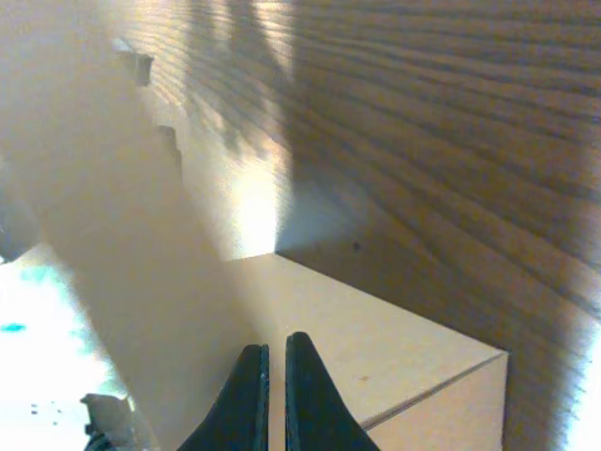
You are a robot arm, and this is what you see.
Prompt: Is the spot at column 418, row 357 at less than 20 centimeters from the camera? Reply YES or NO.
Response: YES

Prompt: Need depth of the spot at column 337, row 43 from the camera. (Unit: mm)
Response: That's 229 millimeters.

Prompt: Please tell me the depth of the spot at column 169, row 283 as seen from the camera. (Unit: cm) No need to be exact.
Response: 10 centimeters or so.

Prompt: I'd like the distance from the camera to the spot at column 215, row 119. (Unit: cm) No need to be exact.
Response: 38 centimeters from the camera.

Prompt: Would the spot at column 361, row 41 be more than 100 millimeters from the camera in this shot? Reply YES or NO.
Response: YES

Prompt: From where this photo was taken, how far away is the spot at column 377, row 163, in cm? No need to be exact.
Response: Roughly 22 centimeters from the viewpoint.

